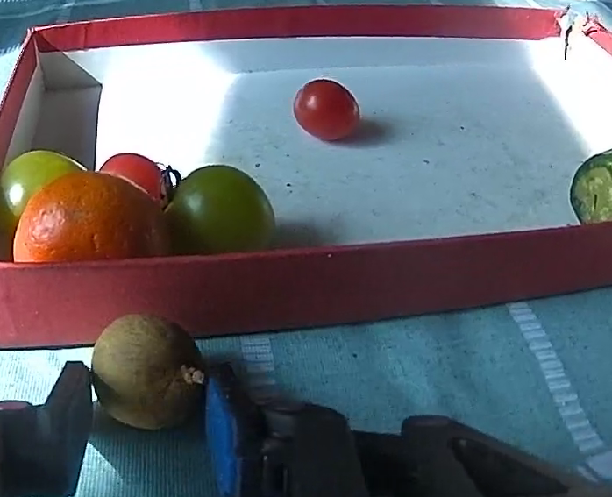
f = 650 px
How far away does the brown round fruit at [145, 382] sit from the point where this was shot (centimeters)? About 13.8 cm
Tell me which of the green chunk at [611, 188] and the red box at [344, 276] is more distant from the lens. The green chunk
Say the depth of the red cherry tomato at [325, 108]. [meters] About 0.269 m
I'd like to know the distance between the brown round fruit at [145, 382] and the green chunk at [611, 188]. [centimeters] About 18.6 cm
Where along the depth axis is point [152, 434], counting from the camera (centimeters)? About 16.0 cm
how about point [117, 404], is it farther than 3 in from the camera Yes
